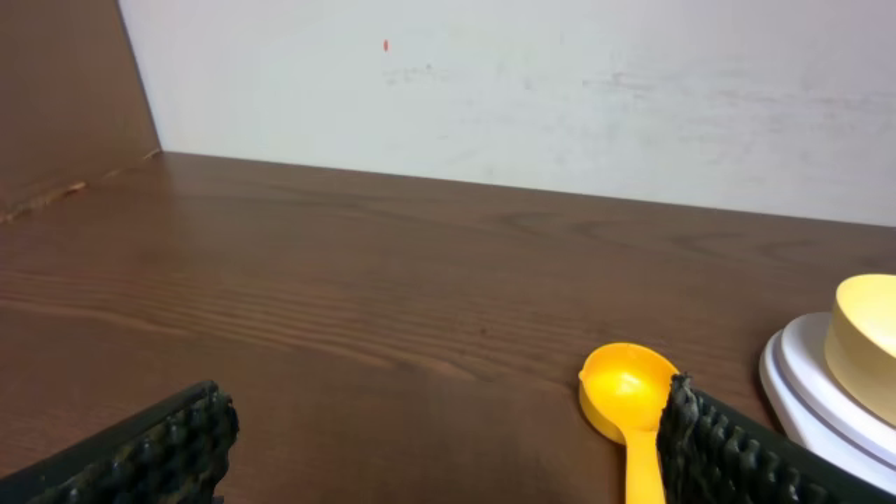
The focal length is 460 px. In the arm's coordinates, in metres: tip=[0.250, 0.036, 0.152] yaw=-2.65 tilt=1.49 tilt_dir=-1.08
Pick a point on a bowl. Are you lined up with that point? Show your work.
Bowl: at (867, 325)
Going straight down, the gripper lands: below the picture
Offset right in the picture ≈ 0.238 m
Offset up in the picture ≈ 0.133 m
Picture right, in the arm's axes = (cos(yaw), sin(yaw)) = (cos(-2.65), sin(-2.65)) = (-0.882, -0.472)
Picture up, in the arm's axes = (-sin(yaw), cos(yaw)) = (0.472, -0.882)
Move = offset right × picture right + offset up × picture up = 0.238 × (-0.882, -0.472) + 0.133 × (0.472, -0.882) = (-0.147, -0.230) m
Goal = tip + move = (0.250, 0.036) + (-0.147, -0.230) = (0.103, -0.194) m
Distance to move = √((-0.147)² + (-0.230)²) = 0.273 m
Lined up (within 0.02 m)? 0.273 ≥ 0.02, so no
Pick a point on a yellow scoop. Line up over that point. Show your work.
Yellow scoop: at (626, 392)
Going straight down, the gripper lands: below the picture
Offset right in the picture ≈ 0.128 m
Offset up in the picture ≈ 0.154 m
Picture right, in the arm's axes = (cos(yaw), sin(yaw)) = (cos(-2.65), sin(-2.65)) = (-0.882, -0.472)
Picture up, in the arm's axes = (-sin(yaw), cos(yaw)) = (0.472, -0.882)
Move = offset right × picture right + offset up × picture up = 0.128 × (-0.882, -0.472) + 0.154 × (0.472, -0.882) = (-0.040, -0.196) m
Goal = tip + move = (0.250, 0.036) + (-0.040, -0.196) = (0.210, -0.160) m
Distance to move = √((-0.040)² + (-0.196)²) = 0.200 m
Lined up before moving (within 0.02 m)? 0.200 ≥ 0.02, so no
